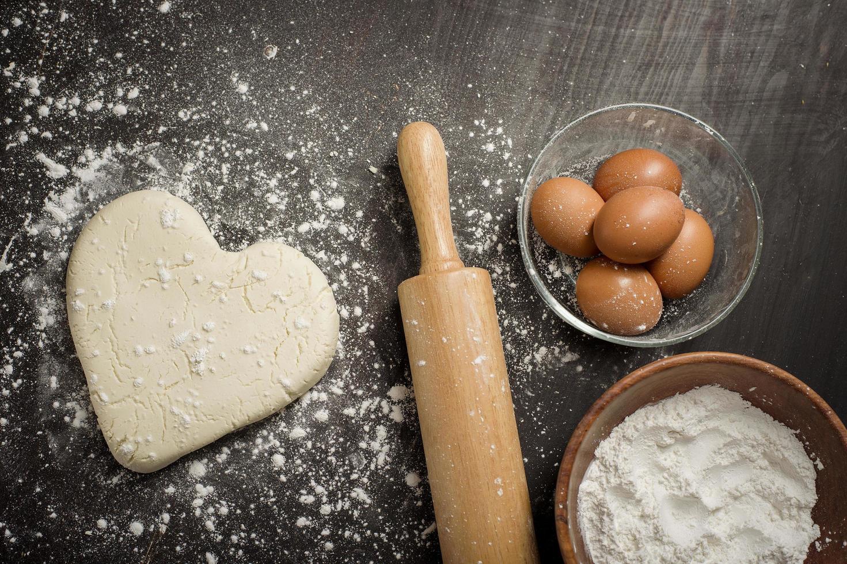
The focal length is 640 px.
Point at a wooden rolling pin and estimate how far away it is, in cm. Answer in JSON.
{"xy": [458, 379], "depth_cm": 38.6}
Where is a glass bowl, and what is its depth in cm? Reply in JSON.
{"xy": [699, 193], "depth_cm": 43.2}
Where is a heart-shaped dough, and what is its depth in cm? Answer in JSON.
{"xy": [189, 328], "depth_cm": 41.8}
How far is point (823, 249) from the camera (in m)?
0.444
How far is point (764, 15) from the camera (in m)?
0.449
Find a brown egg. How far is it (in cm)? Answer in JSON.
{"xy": [638, 224], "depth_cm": 36.2}
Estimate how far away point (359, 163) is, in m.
0.446
